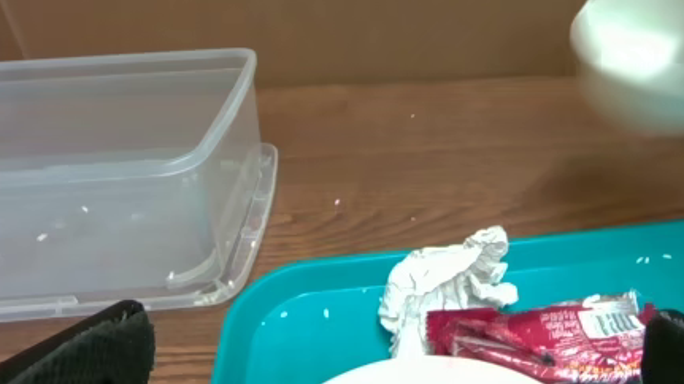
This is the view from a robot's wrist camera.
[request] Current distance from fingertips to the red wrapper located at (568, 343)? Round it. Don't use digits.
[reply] twenty-one centimetres
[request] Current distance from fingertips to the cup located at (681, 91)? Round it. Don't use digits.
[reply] twenty-seven centimetres
